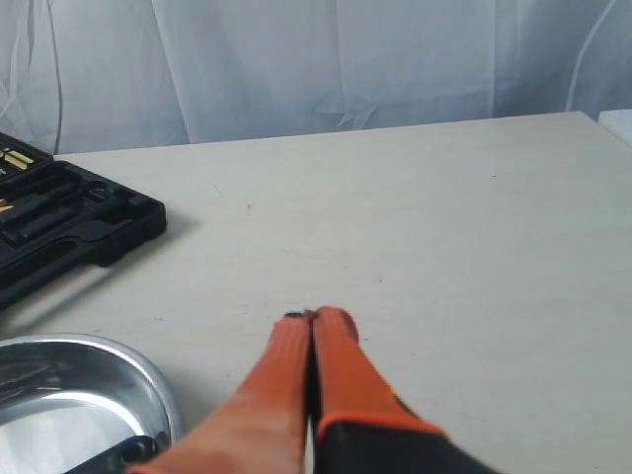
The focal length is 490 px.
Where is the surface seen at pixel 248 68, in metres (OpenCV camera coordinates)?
(-0.096, -0.216, 0.710)

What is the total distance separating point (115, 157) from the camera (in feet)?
2.193

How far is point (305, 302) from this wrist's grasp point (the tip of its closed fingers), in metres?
0.282

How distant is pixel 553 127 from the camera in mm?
640

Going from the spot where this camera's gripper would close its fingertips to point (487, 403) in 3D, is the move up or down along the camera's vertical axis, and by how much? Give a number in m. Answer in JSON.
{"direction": "down", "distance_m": 0.086}

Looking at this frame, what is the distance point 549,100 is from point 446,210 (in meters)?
0.377

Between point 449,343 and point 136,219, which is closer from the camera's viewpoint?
point 449,343

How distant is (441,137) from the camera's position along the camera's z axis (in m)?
0.640

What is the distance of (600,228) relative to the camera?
0.451m

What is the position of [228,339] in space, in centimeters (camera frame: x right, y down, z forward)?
(-6.6, 9.3, 37.3)

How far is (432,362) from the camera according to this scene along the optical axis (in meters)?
0.339

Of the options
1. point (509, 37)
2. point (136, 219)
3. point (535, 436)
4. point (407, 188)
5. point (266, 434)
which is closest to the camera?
point (266, 434)

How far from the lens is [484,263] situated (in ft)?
1.391

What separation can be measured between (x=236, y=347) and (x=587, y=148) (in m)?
0.475

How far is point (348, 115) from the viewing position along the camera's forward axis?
0.754 metres

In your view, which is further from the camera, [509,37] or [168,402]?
[509,37]

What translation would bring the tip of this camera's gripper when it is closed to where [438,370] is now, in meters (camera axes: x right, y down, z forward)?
(0.085, 0.073, 0.213)

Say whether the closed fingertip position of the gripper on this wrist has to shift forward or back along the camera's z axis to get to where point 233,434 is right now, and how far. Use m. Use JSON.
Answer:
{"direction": "back", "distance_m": 0.053}

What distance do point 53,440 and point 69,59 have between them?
0.568 meters

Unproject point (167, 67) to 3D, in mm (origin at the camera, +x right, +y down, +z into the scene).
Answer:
(-213, -216, 708)

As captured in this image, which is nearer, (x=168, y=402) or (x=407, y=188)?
(x=168, y=402)

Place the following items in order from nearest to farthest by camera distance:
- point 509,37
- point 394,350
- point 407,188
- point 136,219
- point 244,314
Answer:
point 394,350 < point 244,314 < point 136,219 < point 407,188 < point 509,37

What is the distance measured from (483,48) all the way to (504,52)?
0.032 meters

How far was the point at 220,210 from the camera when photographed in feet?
1.740

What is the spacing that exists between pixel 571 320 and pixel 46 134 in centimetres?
75.0

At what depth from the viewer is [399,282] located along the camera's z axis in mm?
411

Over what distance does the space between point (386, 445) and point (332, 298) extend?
0.339 metres
